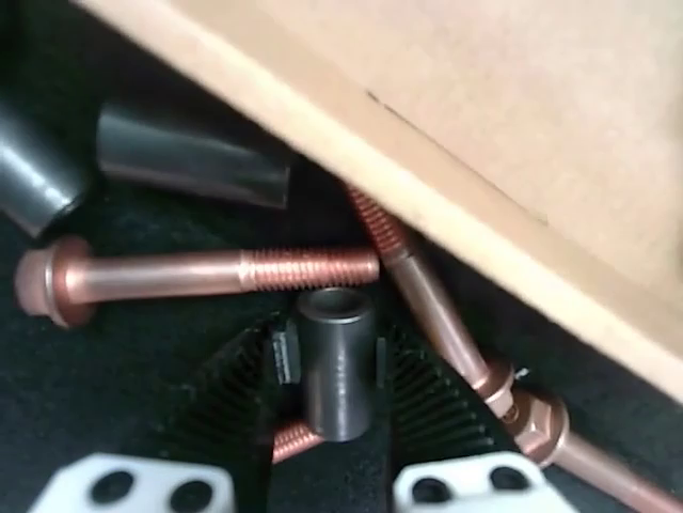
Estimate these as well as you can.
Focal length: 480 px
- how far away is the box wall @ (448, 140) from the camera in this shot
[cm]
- around 9 cm
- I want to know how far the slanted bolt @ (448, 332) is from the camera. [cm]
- around 10 cm
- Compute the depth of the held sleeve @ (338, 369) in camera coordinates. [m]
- around 0.10 m
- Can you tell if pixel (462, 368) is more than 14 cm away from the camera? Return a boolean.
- false
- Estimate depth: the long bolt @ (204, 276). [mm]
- around 97 mm
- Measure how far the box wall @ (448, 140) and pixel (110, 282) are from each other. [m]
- around 0.07 m
